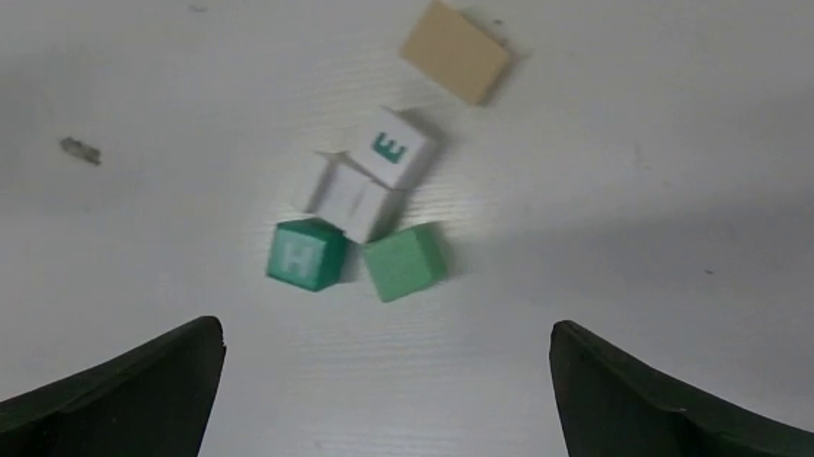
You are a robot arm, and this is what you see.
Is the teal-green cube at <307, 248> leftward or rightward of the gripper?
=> left
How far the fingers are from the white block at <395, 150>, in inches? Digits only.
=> 5.5
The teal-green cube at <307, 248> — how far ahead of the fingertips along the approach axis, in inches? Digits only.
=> 4.2
